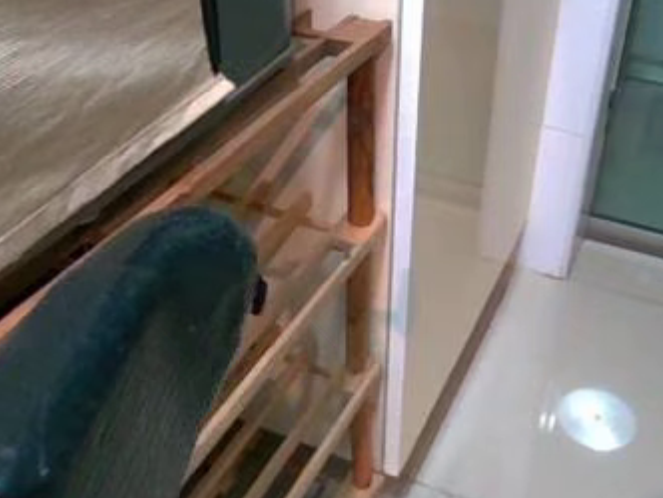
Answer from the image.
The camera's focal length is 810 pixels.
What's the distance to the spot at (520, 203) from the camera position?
about 118.5 cm
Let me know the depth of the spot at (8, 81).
about 32.0 cm
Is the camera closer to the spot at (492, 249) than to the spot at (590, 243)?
yep
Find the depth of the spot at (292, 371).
about 79.0 cm
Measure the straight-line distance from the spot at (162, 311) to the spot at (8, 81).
about 27.1 cm
